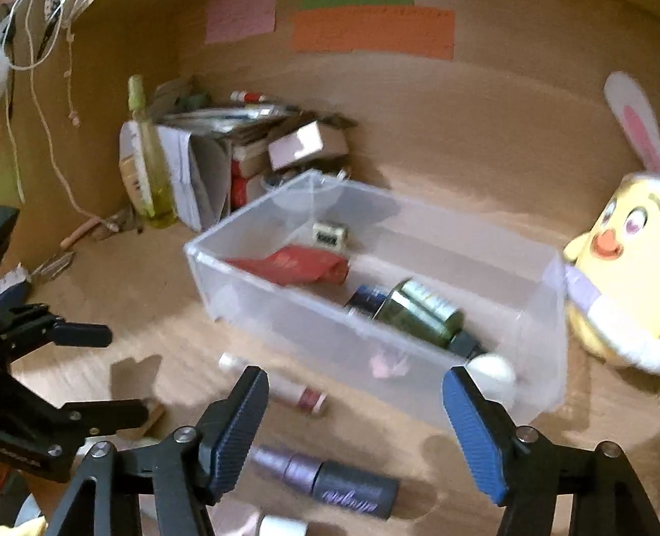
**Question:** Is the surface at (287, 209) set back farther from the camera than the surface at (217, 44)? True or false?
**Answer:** false

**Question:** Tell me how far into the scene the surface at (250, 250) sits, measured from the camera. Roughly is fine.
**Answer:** 268 mm

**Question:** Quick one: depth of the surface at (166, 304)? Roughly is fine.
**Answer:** 275 mm

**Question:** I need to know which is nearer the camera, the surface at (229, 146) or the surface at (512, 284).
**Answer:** the surface at (512, 284)

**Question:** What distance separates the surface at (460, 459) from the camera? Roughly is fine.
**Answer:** 157 mm

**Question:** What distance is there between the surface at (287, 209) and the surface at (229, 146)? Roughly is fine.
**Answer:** 128 mm

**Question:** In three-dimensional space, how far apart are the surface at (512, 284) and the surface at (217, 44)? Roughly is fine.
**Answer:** 535 mm

